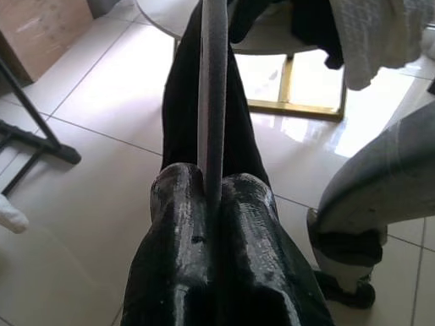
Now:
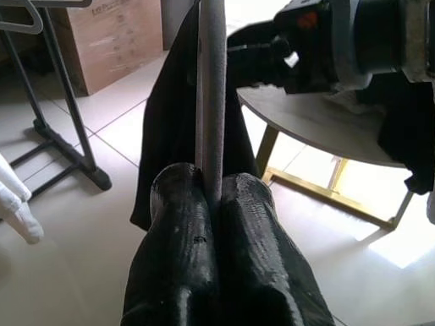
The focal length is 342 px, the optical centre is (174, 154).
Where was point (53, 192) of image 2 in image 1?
[27, 180]
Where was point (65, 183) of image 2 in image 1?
[36, 169]
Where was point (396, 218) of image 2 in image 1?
[341, 108]
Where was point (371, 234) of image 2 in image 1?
[323, 130]
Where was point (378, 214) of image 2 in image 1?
[326, 109]
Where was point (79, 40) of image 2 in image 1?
[5, 28]
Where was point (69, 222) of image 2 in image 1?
[51, 201]
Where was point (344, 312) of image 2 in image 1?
[316, 200]
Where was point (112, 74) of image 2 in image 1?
[50, 55]
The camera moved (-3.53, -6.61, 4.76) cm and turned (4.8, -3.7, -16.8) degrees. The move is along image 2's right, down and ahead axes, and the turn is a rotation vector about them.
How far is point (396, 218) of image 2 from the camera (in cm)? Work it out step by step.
Match in image 1: (341, 108)
Lens distortion: small
Corrected for the turn = (341, 108) rotated by (-4.8, 3.7, 16.8) degrees = (371, 190)
Shift in y = 190 - 218 = -28 px
Pixels from centre = 190 - 154 = 36 px
Depth = (focal length * move down - pixels from centre * move ahead) / shift = (342 * (-6.61) - 36 * 4.76) / (-28) = (-2260.62 - 171.36) / (-28) = -2431.98 / (-28) = 86.9 cm
